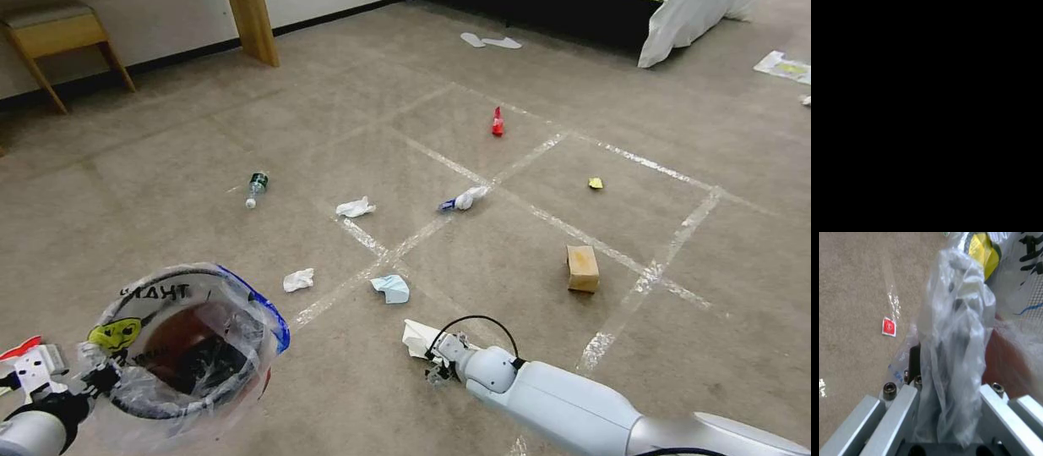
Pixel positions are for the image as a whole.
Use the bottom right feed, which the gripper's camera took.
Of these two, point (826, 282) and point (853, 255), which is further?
point (853, 255)

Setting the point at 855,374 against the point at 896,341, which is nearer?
the point at 855,374

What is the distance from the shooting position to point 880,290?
557mm

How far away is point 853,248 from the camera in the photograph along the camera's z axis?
22.72 inches

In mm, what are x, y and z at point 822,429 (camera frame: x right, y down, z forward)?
(-267, 158, 355)

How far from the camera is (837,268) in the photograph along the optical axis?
521mm

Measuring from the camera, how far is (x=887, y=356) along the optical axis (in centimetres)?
48.3

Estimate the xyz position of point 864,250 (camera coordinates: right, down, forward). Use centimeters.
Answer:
(-26.9, -28.3, 59.3)

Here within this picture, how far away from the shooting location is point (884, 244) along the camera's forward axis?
64.6 cm

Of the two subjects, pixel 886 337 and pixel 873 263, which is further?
pixel 873 263

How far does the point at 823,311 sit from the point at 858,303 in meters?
0.108

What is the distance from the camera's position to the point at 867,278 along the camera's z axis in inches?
21.81

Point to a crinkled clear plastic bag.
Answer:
(955,334)

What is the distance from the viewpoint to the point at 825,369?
1.312 ft

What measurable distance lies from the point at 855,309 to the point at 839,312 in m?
0.052

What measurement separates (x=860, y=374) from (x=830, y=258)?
352 mm

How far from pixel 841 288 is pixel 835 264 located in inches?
3.23

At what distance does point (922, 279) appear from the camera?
659 millimetres
